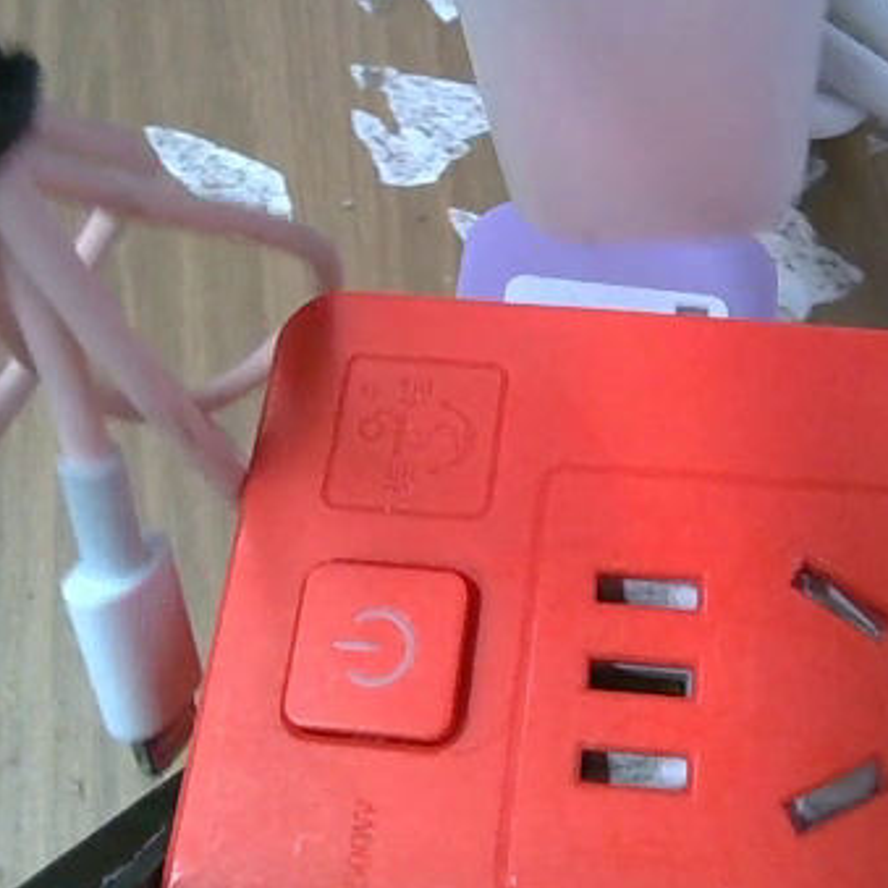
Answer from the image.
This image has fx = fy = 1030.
[request] If you cut the picture in two and binned the half with the red square plastic socket block at (609,766), which half, left or right, did you bin?
[reply] Right
[request] If a banner gradually covered the image from the bottom up, which of the lilac plastic socket block at (719,276) or the red square plastic socket block at (609,766) would be hidden first?
[reply] The red square plastic socket block
[request] Reading the picture upward from its lower edge, which comes last, the red square plastic socket block at (609,766) or the lilac plastic socket block at (719,276)?
[reply] The lilac plastic socket block
